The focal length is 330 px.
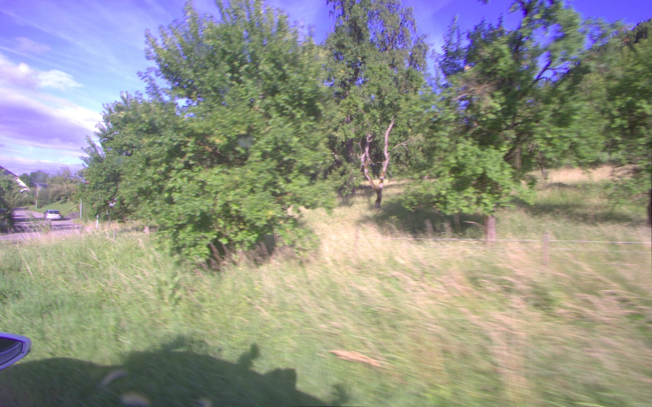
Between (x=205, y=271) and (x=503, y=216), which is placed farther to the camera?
(x=503, y=216)

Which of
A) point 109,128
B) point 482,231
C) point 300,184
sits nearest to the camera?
point 300,184

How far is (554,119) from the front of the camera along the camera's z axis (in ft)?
27.8

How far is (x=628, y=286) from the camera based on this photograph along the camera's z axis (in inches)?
219

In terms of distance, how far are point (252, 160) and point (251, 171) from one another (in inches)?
20.1

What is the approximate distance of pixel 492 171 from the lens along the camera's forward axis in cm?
891

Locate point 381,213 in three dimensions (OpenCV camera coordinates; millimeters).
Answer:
(2957, 204, 17883)

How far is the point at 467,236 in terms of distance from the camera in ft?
38.6

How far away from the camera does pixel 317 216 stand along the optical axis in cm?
1909

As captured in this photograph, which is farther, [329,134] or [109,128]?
[109,128]

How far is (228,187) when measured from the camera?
269 inches

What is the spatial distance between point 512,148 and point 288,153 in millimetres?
6868

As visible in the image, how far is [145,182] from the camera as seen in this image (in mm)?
6990

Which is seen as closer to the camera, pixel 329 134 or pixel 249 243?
pixel 249 243

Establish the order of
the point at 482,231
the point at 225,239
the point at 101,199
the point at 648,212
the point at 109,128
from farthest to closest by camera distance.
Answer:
the point at 109,128, the point at 101,199, the point at 648,212, the point at 482,231, the point at 225,239

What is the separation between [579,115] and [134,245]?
13.4 m

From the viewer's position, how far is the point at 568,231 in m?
10.7

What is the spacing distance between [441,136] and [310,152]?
4.54 m

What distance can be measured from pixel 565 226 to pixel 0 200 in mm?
38118

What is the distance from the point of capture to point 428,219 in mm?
15428

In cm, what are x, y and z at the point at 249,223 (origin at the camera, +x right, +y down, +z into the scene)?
(-173, 30, 746)

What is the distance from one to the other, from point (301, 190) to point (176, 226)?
9.15 feet

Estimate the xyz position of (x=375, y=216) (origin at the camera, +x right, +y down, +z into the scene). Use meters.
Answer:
(2.53, 0.35, 17.36)
